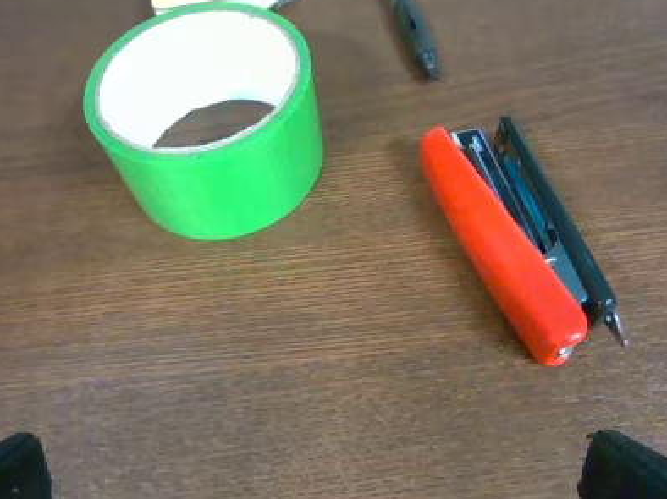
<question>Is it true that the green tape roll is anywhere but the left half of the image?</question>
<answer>no</answer>
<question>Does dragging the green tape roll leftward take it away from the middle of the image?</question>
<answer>yes</answer>
